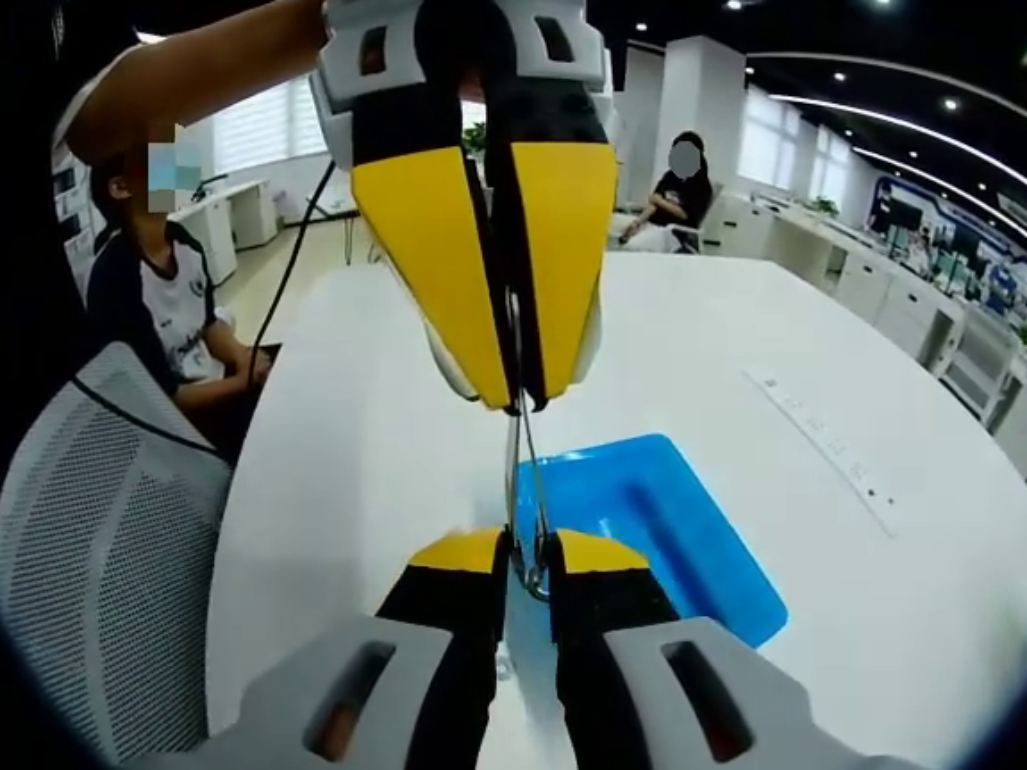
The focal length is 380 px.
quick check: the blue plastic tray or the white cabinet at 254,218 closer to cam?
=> blue plastic tray
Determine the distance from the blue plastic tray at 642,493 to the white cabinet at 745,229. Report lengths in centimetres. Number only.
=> 326.9
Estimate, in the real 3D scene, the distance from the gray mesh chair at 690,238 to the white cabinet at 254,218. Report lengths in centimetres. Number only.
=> 403.8
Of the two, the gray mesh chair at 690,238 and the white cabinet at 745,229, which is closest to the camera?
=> gray mesh chair
